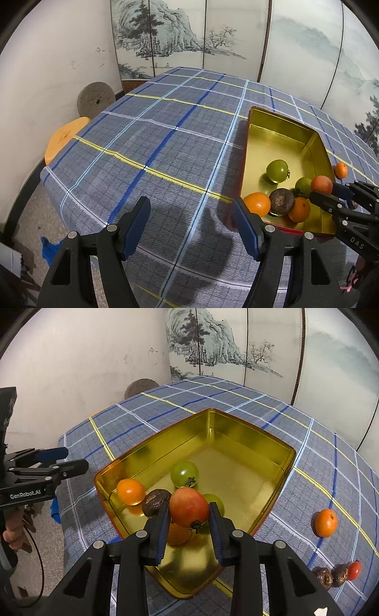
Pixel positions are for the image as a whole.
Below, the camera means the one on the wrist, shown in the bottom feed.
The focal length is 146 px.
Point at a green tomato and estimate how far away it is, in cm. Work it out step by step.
Pixel: (185, 474)
Edges: (170, 475), (198, 473)
Apparent span = sqrt((198 - 170)^2 + (475 - 473)^2) = 28 px
Actual span ≈ 3.6 cm
Distance = focal length * actual span / apparent span = 146 * 3.6 / 28 = 18.8 cm
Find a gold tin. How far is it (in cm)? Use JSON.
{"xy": [249, 431], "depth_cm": 22.6}
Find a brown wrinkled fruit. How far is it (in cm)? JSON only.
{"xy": [155, 502], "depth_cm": 15.5}
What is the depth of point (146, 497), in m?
0.168
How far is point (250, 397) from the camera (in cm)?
42.4
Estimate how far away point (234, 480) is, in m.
0.205
